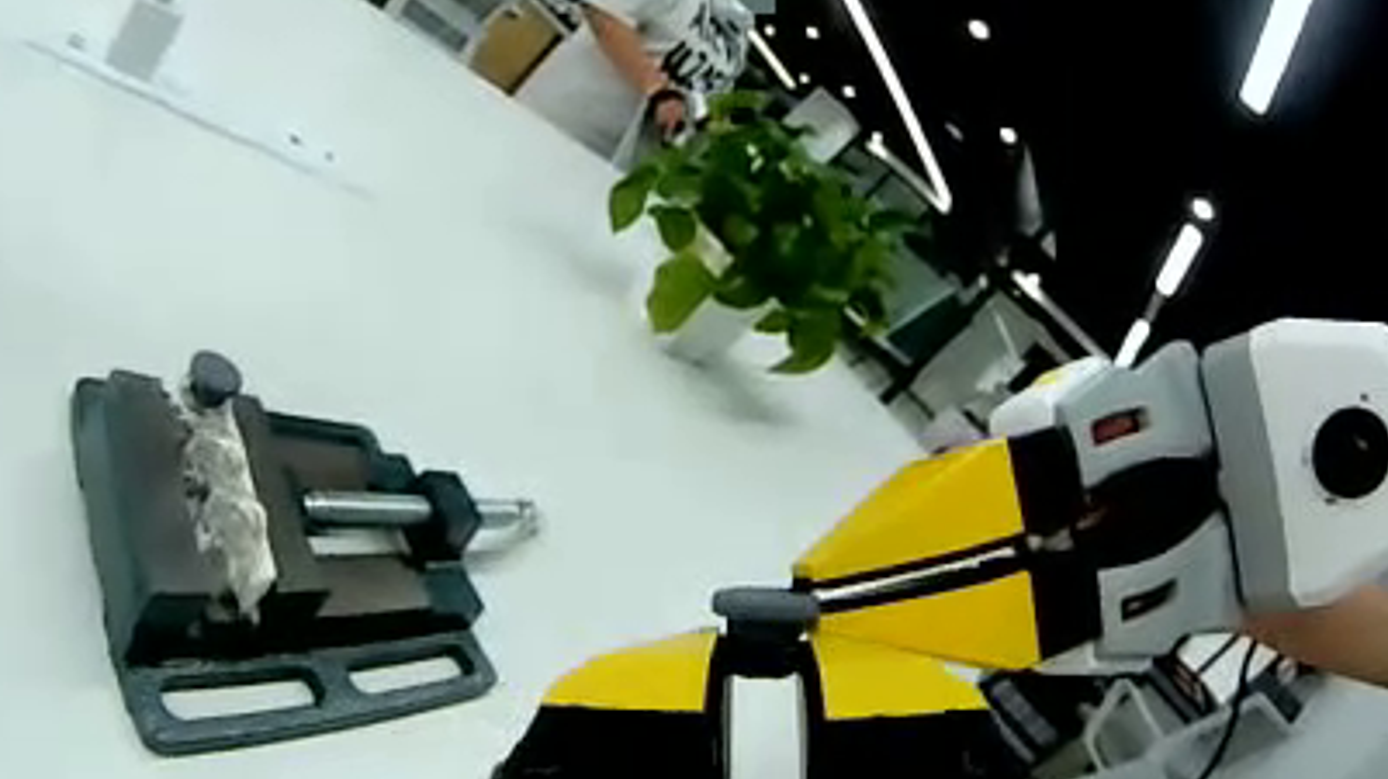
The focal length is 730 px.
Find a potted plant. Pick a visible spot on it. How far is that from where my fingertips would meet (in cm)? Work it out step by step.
Where the fingertips would meet: at (771, 667), depth ~ 11.6 cm
Potted plant: at (780, 254), depth ~ 77.0 cm
Forward = object depth - fingertip depth = 77.0 - 11.6 = 65.4 cm
Right of the fingertips ~ 2.8 cm
Down from the fingertips ~ -13.2 cm
Total distance = sqrt(forward**2 + right**2 + down**2) = sqrt(65.4**2 + 2.8**2 + (-13.2)**2) = 66.8 cm
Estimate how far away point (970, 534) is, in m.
0.131
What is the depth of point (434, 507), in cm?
25.6
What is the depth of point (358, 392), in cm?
33.0
